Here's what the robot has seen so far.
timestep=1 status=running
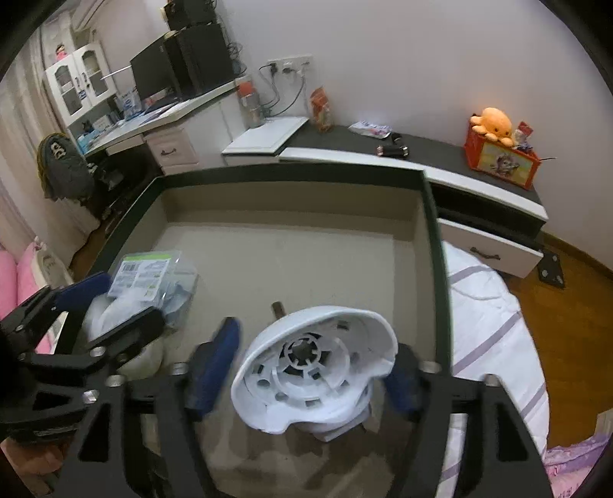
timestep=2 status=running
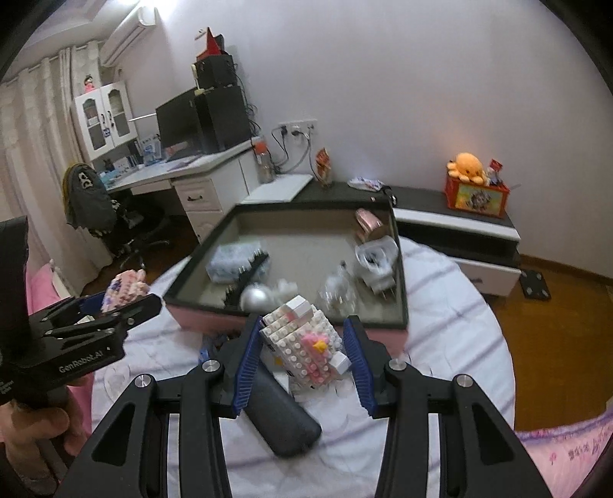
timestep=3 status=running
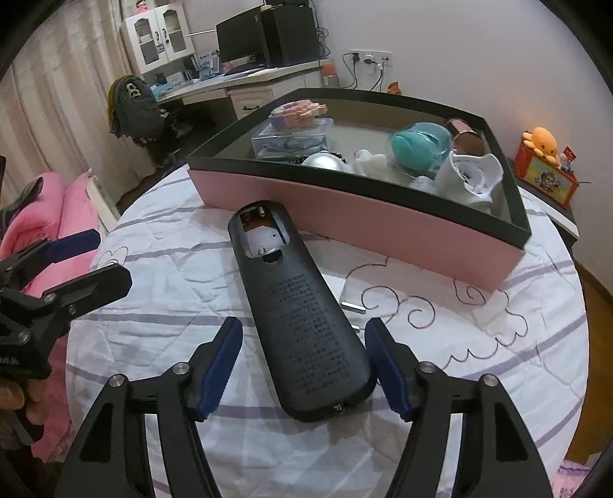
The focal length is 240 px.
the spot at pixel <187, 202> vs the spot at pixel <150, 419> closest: spot at pixel <150, 419>
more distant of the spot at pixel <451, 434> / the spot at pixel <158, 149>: spot at pixel <158, 149>
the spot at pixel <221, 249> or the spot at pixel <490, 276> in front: spot at pixel <490, 276>
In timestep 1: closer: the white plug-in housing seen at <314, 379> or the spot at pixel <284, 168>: white plug-in housing seen at <314, 379>
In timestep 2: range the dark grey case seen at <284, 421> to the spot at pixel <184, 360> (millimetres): 158
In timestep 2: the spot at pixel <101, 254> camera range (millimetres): 1761
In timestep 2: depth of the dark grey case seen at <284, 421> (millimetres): 160
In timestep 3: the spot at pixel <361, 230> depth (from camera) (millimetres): 156
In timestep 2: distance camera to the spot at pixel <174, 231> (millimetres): 2100
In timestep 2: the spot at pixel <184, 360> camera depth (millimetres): 247
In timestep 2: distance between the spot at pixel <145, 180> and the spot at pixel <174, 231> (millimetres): 962
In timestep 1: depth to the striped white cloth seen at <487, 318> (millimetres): 134
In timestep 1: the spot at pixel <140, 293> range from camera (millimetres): 158
